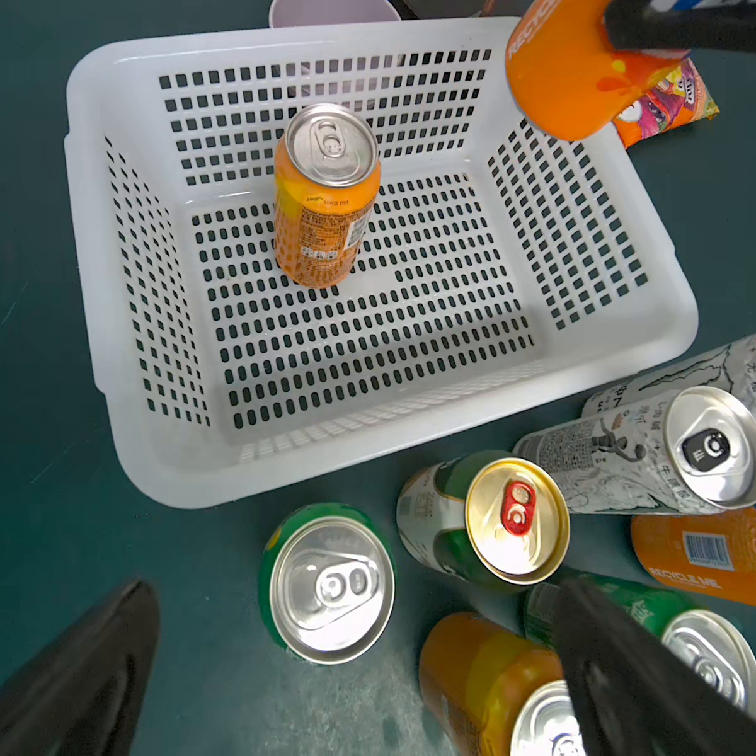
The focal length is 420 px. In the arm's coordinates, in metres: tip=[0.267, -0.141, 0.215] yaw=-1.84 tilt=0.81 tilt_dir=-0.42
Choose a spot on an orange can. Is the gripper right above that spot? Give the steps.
Orange can: pixel (321, 216)
Going straight down, the gripper lands at: (321, 564)
Gap right in the picture: about -0.004 m
Gap up in the picture: about 0.175 m
Picture right, in the arm's axes = (cos(yaw), sin(yaw)) = (cos(-1.84), sin(-1.84)) = (-0.266, -0.964)
Picture up, in the arm's axes = (-sin(yaw), cos(yaw)) = (0.964, -0.266)
Move = gap right * picture right + gap up * picture up = -0.004 * (-0.266, -0.964) + 0.175 * (0.964, -0.266) = (0.170, -0.043) m
Target = tip + move = (0.267, -0.141) + (0.170, -0.043) = (0.437, -0.184) m
Length of the move = sqrt(0.170^2 + (-0.043)^2) = 0.175 m
Lined up (within 0.02 m)? 0.175 >= 0.02, so no
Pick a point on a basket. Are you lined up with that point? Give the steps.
Basket: pixel (217, 55)
Going straight down, the gripper lands at: (321, 564)
Gap right in the picture: about -0.074 m
Gap up in the picture: about 0.283 m
Picture right, in the arm's axes = (cos(yaw), sin(yaw)) = (cos(-1.84), sin(-1.84)) = (-0.266, -0.964)
Picture up, in the arm's axes = (-sin(yaw), cos(yaw)) = (0.964, -0.266)
Move = gap right * picture right + gap up * picture up = -0.074 * (-0.266, -0.964) + 0.283 * (0.964, -0.266) = (0.292, -0.004) m
Target = tip + move = (0.267, -0.141) + (0.292, -0.004) = (0.559, -0.145) m
Length of the move = sqrt(0.292^2 + (-0.004)^2) = 0.292 m
Lined up (within 0.02 m)? 0.292 >= 0.02, so no
